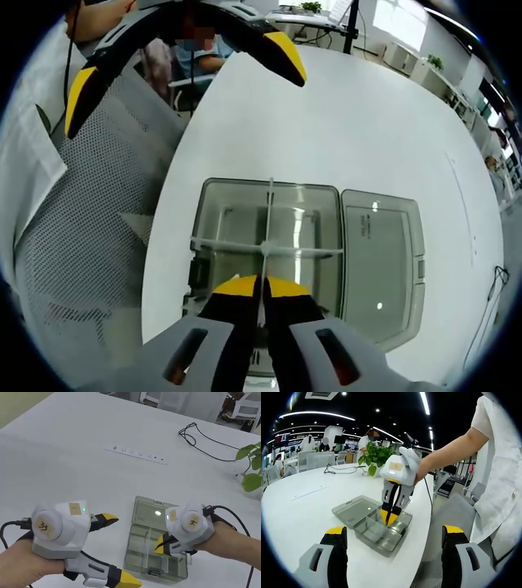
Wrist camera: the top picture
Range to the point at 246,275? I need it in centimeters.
15.2 cm

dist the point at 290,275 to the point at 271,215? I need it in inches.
2.5 in

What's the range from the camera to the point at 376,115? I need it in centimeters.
24.8 cm

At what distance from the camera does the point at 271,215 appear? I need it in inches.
6.9 in

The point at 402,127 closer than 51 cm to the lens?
yes

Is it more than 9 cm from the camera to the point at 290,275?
yes

